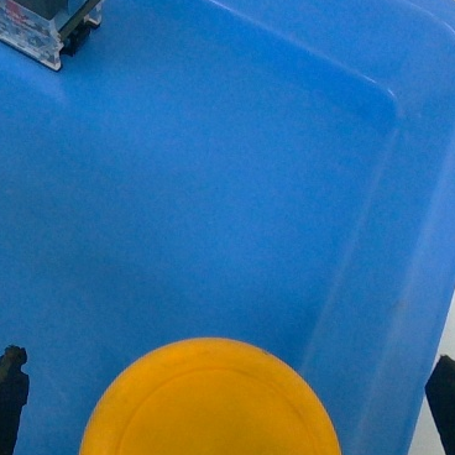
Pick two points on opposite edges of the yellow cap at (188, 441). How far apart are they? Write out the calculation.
Actual size ≈ 3.8 cm
Edge pixels: (82, 441), (338, 441)
Apparent size = 338 - 82 = 256 px
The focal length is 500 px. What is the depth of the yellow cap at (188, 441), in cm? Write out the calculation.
Distance = focal length * actual size / apparent size = 500 * 3.8 / 256 = 7.4 cm
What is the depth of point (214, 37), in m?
0.190
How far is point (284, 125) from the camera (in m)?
0.180
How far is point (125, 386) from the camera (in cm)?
7.3
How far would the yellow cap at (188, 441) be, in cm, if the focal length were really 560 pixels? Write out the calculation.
Distance = focal length * actual size / apparent size = 560 * 3.8 / 256 = 8.3 cm
